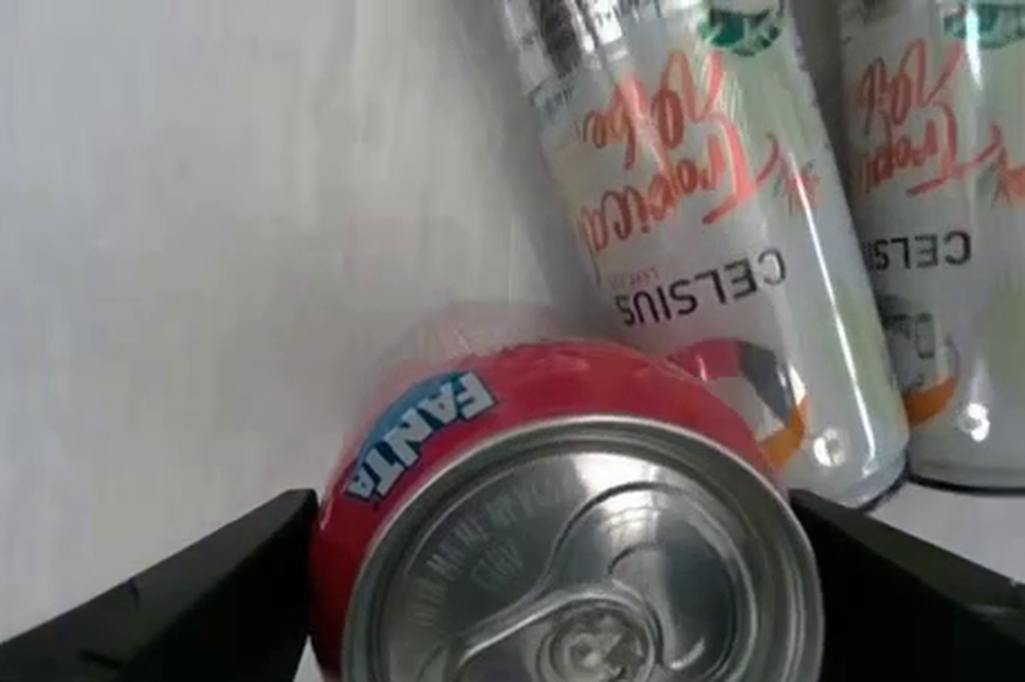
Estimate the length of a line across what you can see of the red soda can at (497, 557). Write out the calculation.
Actual span ≈ 5.9 cm
Opposite edges: (310, 557), (810, 557)
Span in pixels = 810 - 310 = 500 px
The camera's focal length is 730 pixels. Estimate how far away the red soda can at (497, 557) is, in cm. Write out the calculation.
Distance from the camera = focal length * actual span / span in pixels = 730 * 5.9 / 500 = 8.6 cm
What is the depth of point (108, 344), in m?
0.18
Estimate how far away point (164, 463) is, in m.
0.19
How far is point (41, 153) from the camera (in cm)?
17.6
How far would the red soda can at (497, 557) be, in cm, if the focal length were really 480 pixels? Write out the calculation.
Distance from the camera = focal length * actual span / span in pixels = 480 * 5.9 / 500 = 5.7 cm
